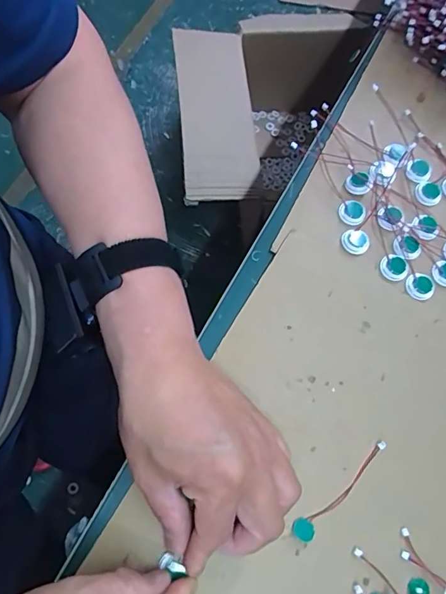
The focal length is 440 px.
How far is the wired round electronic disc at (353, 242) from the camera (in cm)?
37.7
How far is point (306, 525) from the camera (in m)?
0.317
